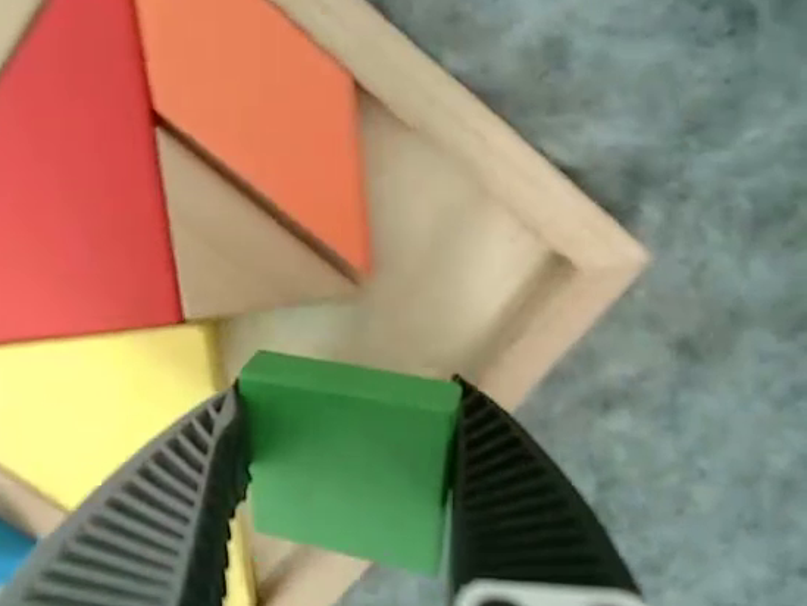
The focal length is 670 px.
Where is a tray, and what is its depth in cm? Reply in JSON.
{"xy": [557, 249], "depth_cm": 11.4}
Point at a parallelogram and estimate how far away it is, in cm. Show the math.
Pixel: (256, 100)
Edges: (211, 163), (312, 42)
Apparent span = √((312 − 211)² + (163 − 42)²) = 158 px
Physical span ≈ 2.5 cm
Depth = focal length × physical span / apparent span = 670 × 2.5 / 158 = 10.6 cm
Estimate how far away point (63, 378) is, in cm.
12.2
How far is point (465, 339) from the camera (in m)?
0.124
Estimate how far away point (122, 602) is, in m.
0.077
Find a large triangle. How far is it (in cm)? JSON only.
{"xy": [44, 218], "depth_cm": 11.4}
